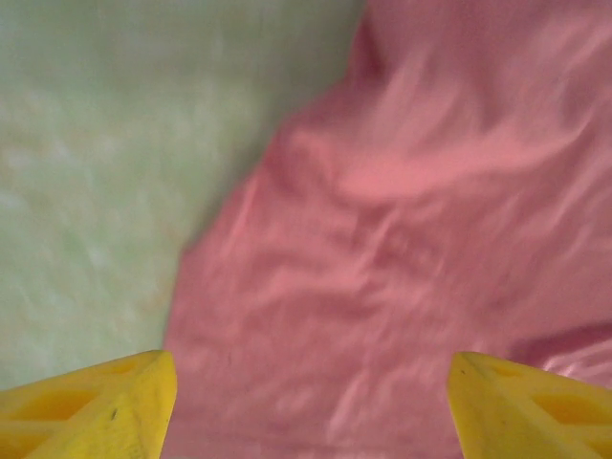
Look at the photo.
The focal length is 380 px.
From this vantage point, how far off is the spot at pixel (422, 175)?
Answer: approximately 8.1 inches
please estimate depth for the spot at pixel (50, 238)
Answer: approximately 8.1 inches
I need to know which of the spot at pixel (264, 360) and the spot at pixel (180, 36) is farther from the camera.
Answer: the spot at pixel (264, 360)
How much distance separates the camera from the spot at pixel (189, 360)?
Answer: approximately 8.6 inches
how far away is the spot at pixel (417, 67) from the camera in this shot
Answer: approximately 7.7 inches
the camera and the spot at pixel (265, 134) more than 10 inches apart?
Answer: no
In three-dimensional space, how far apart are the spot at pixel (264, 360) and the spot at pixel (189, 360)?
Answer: approximately 1.7 inches
